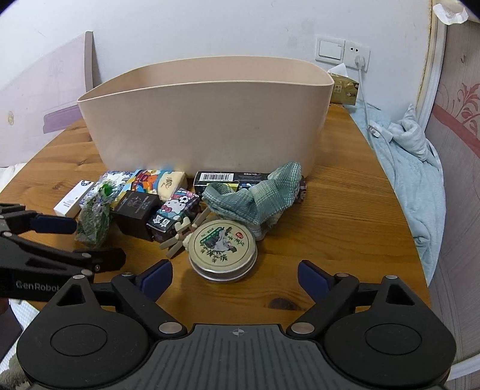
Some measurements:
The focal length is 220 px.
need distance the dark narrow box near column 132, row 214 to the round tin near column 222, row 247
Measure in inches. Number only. 3
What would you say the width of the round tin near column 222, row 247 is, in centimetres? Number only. 5
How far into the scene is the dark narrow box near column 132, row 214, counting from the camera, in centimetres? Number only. 18
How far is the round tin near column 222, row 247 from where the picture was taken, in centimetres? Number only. 17
